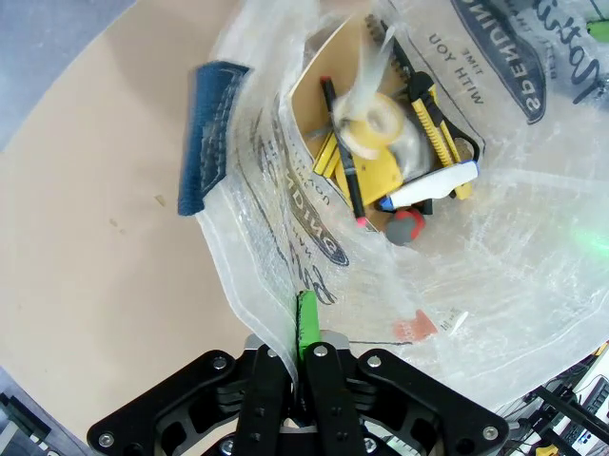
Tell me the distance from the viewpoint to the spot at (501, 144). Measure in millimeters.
The spot at (501, 144) sits about 163 mm away.
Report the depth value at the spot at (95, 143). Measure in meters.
Its depth is about 0.295 m.
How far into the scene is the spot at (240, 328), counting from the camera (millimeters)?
The depth is 364 mm.
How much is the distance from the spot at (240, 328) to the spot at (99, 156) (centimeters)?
The distance is about 23.9 cm.
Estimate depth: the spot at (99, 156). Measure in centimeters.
It's roughly 29.8 cm from the lens.
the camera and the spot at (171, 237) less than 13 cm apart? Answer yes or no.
no
